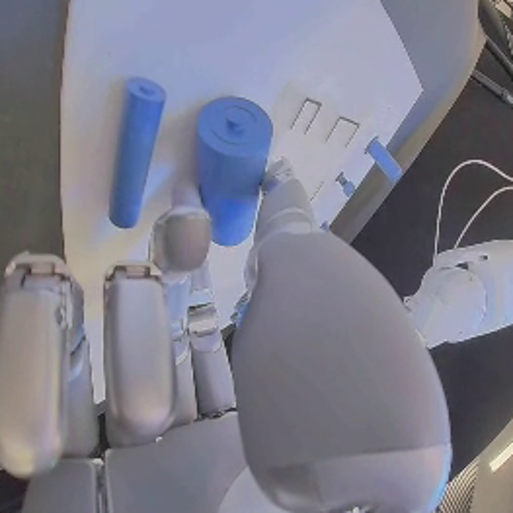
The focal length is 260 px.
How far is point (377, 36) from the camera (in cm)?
15.1
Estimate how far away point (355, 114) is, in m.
0.209
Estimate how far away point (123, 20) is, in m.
0.065
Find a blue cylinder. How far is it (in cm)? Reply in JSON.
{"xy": [143, 104], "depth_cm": 7.7}
